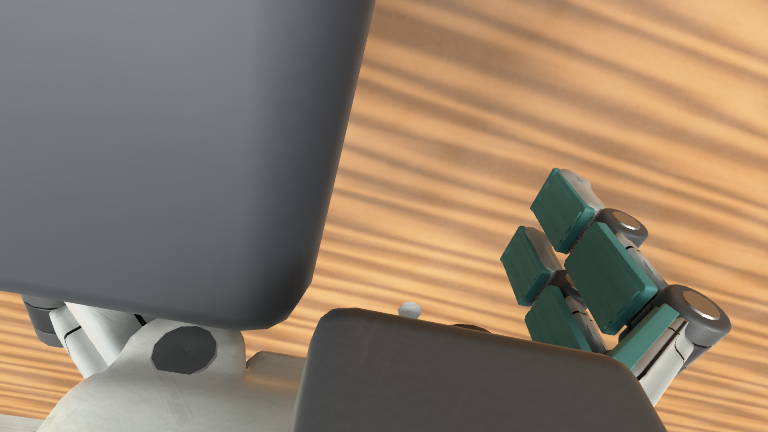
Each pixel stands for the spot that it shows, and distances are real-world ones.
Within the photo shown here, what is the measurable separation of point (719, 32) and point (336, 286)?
257mm

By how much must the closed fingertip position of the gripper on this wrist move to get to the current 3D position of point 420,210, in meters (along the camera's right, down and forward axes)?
(0.024, 0.010, 0.093)

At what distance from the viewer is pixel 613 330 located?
0.104 meters

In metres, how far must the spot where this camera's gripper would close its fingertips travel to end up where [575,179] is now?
0.070

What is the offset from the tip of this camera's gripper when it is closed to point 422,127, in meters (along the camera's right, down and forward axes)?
(0.022, -0.035, 0.061)

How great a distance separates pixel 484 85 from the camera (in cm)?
19.7

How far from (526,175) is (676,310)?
14.5 centimetres

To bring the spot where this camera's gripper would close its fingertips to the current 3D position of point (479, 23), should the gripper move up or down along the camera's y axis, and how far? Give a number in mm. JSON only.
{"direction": "up", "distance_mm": 77}

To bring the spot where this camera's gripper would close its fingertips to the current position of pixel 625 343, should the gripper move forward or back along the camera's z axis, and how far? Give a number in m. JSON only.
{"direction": "back", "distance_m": 0.073}

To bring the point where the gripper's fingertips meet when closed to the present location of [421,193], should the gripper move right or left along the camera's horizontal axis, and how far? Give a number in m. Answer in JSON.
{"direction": "right", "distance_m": 0.024}

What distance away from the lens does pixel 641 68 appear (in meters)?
0.191

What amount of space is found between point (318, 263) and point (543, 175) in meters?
0.156

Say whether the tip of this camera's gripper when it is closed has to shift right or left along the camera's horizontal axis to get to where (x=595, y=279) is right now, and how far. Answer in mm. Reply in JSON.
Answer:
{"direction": "right", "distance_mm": 62}

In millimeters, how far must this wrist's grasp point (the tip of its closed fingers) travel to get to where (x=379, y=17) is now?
85

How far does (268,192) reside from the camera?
36 millimetres

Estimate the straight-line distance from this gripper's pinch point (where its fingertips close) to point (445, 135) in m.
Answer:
0.079

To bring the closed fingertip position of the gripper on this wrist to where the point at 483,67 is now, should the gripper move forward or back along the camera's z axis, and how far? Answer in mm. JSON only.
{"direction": "forward", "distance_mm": 43}

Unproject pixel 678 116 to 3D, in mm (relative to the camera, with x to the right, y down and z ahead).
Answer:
(157, -53, 205)

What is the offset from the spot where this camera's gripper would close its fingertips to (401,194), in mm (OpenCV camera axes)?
(12, 0, 86)

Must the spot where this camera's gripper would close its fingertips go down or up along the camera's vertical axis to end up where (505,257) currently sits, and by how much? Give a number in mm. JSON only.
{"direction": "down", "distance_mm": 31}
